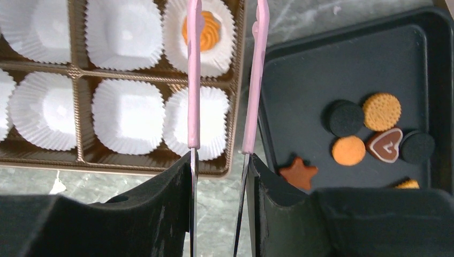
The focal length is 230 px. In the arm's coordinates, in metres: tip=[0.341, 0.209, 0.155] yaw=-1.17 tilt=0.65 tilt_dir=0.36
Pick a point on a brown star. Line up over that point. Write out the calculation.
Brown star: at (298, 173)
Going straight down, the gripper lands at: (222, 122)
Error right in the picture: about 0.097 m
Error up in the picture: about -0.074 m
Picture right, in the arm's axes = (cos(yaw), sin(yaw)) = (cos(-1.17), sin(-1.17)) = (0.390, -0.921)
Picture up, in the arm's axes = (-sin(yaw), cos(yaw)) = (0.921, 0.390)
Move = error right * picture right + error up * picture up = 0.097 * (0.390, -0.921) + (-0.074) * (0.921, 0.390) = (-0.030, -0.118) m
New position = tip + move = (0.341, 0.209) + (-0.030, -0.118) = (0.311, 0.091) m
Distance to move = sqrt((-0.030)^2 + (-0.118)^2) = 0.122 m
Lined up before moving (within 0.02 m)? 0.122 >= 0.02, so no
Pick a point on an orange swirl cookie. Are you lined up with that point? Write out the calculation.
Orange swirl cookie: at (382, 108)
Going straight down, the gripper lands at: (222, 122)
Error right in the picture: about 0.199 m
Error up in the picture: about 0.011 m
Picture right, in the arm's axes = (cos(yaw), sin(yaw)) = (cos(-1.17), sin(-1.17)) = (0.390, -0.921)
Picture up, in the arm's axes = (-sin(yaw), cos(yaw)) = (0.921, 0.390)
Move = error right * picture right + error up * picture up = 0.199 * (0.390, -0.921) + 0.011 * (0.921, 0.390) = (0.088, -0.179) m
New position = tip + move = (0.341, 0.209) + (0.088, -0.179) = (0.429, 0.030) m
Distance to move = sqrt(0.088^2 + (-0.179)^2) = 0.199 m
Lined up (within 0.02 m)? 0.199 >= 0.02, so no
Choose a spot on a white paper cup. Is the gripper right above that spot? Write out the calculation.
White paper cup: at (123, 36)
Going straight down, the gripper lands at: (222, 122)
Error right in the picture: about -0.108 m
Error up in the picture: about 0.092 m
Picture right, in the arm's axes = (cos(yaw), sin(yaw)) = (cos(-1.17), sin(-1.17)) = (0.390, -0.921)
Picture up, in the arm's axes = (-sin(yaw), cos(yaw)) = (0.921, 0.390)
Move = error right * picture right + error up * picture up = -0.108 * (0.390, -0.921) + 0.092 * (0.921, 0.390) = (0.043, 0.135) m
New position = tip + move = (0.341, 0.209) + (0.043, 0.135) = (0.384, 0.344) m
Distance to move = sqrt(0.043^2 + 0.135^2) = 0.142 m
Lined up (within 0.02 m)? 0.142 >= 0.02, so no
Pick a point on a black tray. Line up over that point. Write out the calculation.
Black tray: at (386, 54)
Going straight down, the gripper lands at: (222, 122)
Error right in the picture: about 0.203 m
Error up in the picture: about 0.076 m
Picture right, in the arm's axes = (cos(yaw), sin(yaw)) = (cos(-1.17), sin(-1.17)) = (0.390, -0.921)
Picture up, in the arm's axes = (-sin(yaw), cos(yaw)) = (0.921, 0.390)
Move = error right * picture right + error up * picture up = 0.203 * (0.390, -0.921) + 0.076 * (0.921, 0.390) = (0.149, -0.157) m
New position = tip + move = (0.341, 0.209) + (0.149, -0.157) = (0.490, 0.052) m
Distance to move = sqrt(0.149^2 + (-0.157)^2) = 0.216 m
Lined up before moving (within 0.02 m)? 0.216 >= 0.02, so no
